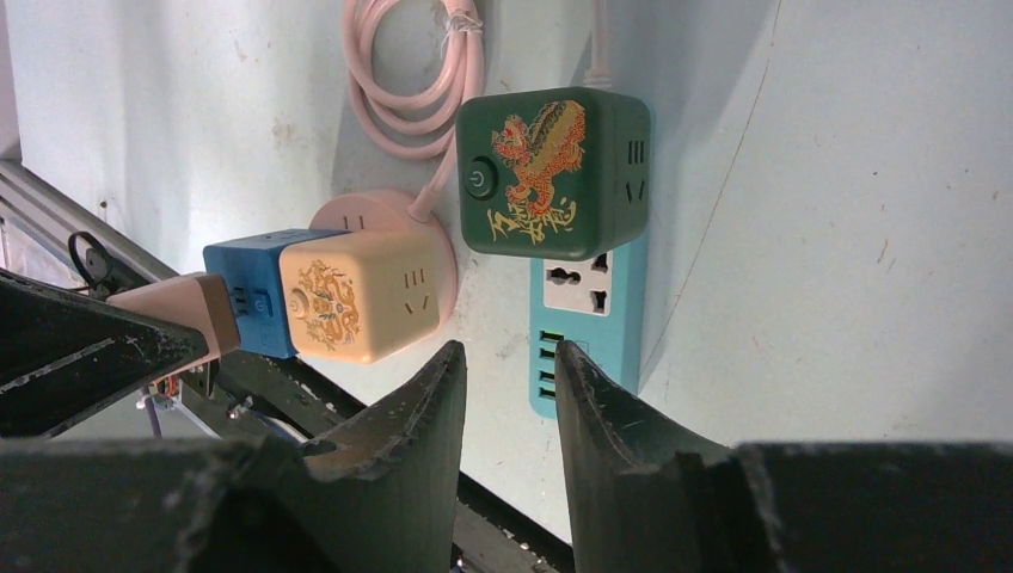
Query: A gripper starting at the camera moves straight at a fixed speed. Which of the dark green cube socket or the teal power strip takes less time to reach?
Result: the dark green cube socket
Query: Sweeping a ruler's edge bottom-to-top across the picture, which object does it meet first, the dark green cube socket or the teal power strip?
Result: the teal power strip
Query: If the dark green cube socket and the teal power strip were towed in a line straight toward the camera, would the dark green cube socket be in front?
Result: yes
